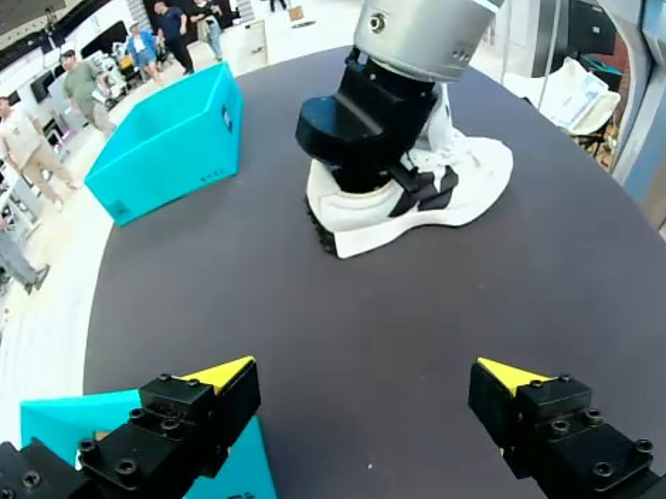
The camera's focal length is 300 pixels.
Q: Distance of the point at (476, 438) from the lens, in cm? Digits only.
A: 21.6
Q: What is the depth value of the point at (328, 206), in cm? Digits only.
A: 32.0
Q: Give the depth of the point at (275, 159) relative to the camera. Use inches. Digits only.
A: 20.7
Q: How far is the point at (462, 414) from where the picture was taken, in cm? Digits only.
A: 23.4
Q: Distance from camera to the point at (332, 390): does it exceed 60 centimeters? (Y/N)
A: N
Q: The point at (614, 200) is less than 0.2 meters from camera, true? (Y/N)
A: N
